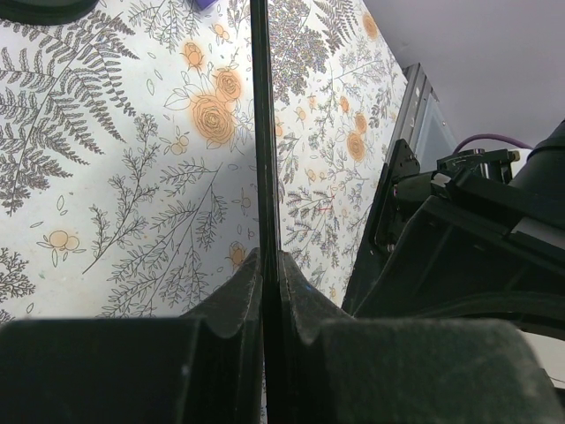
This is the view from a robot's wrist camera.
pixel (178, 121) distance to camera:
27.2cm
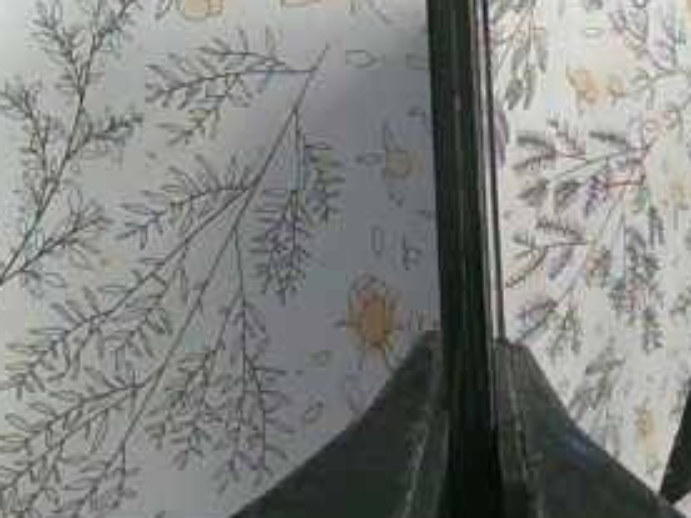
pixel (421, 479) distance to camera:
9.2cm
